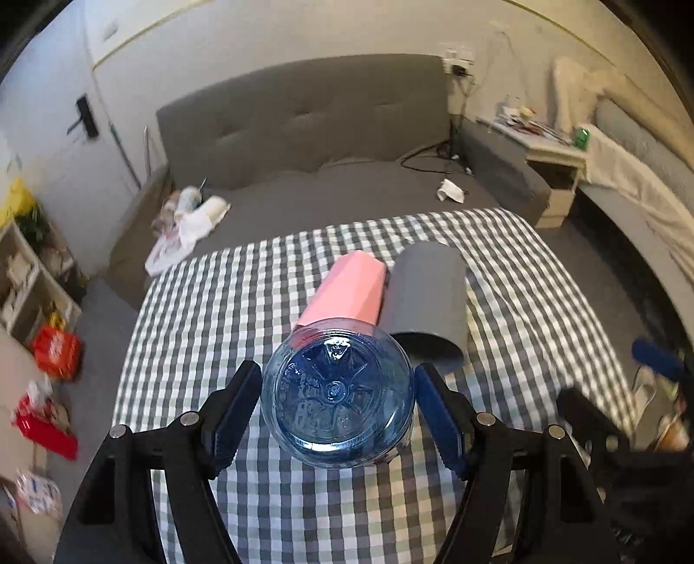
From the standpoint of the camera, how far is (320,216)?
0.738 meters

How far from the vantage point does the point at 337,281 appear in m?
0.217

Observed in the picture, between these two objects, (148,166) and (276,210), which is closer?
(276,210)

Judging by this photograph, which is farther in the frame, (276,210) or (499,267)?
(276,210)

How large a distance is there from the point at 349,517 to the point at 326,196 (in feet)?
2.660

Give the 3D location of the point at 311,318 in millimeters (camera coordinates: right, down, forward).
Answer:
(-19, 16, 190)

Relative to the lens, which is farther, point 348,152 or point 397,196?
point 348,152

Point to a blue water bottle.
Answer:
(337, 392)

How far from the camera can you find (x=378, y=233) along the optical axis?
33.2 cm

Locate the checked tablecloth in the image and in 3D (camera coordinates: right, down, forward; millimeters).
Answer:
(226, 303), at (-128, 8, 291)

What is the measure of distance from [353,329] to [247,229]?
72.1cm

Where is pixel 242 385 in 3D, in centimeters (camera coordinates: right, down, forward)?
(-3.5, 3.3, 9.0)

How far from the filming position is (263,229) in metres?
0.735

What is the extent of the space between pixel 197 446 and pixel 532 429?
0.785 ft

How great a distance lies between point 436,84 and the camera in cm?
73.0

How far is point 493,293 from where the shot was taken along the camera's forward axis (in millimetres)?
245

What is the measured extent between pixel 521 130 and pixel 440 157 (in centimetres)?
41.5

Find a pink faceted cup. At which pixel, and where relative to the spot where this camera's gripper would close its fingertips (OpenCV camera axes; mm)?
[349,290], offset (10, -39, 79)

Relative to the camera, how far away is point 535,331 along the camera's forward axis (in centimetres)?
21.7

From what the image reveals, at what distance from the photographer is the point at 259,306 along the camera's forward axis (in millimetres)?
282

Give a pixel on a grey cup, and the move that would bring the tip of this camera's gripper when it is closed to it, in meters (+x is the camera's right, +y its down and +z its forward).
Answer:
[427, 299], offset (0.064, -0.033, 0.049)
